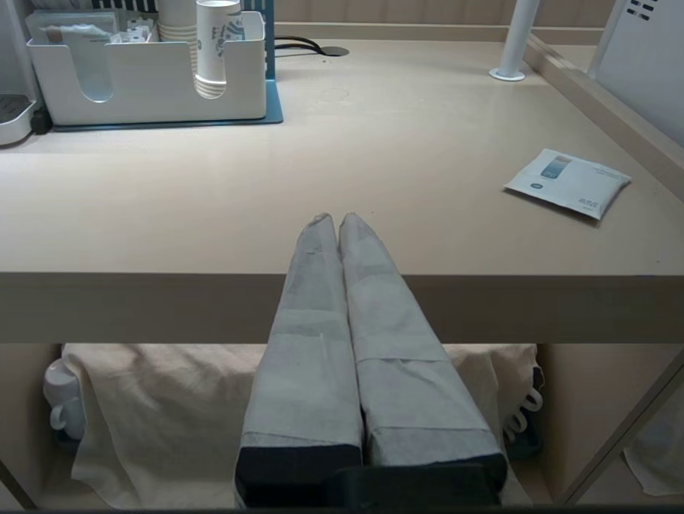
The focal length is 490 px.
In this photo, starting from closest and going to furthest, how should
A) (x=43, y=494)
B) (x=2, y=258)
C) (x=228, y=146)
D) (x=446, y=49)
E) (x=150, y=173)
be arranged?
(x=2, y=258) < (x=150, y=173) < (x=228, y=146) < (x=43, y=494) < (x=446, y=49)

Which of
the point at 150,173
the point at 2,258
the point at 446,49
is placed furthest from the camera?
the point at 446,49

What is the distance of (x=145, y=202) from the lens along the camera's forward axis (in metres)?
0.483

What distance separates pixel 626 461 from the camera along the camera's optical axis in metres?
0.862

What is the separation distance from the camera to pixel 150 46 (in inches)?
21.85

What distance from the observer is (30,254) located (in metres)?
0.410

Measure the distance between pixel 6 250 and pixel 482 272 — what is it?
425 millimetres

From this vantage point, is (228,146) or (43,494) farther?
(43,494)

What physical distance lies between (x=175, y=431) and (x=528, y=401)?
1.819 ft

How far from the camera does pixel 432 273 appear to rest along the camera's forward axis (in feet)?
1.419

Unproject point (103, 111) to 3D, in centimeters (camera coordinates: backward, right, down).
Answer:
(-58.9, -30.2, -18.4)

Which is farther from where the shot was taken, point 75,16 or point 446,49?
point 446,49

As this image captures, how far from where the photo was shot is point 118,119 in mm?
600

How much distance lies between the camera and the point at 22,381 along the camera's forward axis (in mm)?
649

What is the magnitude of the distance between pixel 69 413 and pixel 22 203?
0.371 meters

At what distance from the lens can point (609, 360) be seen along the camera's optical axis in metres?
0.659

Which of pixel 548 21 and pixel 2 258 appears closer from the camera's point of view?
pixel 2 258

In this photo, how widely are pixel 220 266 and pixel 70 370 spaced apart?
426mm

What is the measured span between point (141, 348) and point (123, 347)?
0.093ft

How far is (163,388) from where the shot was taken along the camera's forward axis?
0.710m

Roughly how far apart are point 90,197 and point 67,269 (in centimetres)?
11.3

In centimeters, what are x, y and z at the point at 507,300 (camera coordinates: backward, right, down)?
(-45.9, 14.8, 4.0)

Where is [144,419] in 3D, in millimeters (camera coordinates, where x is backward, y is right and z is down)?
(-717, -303, 248)
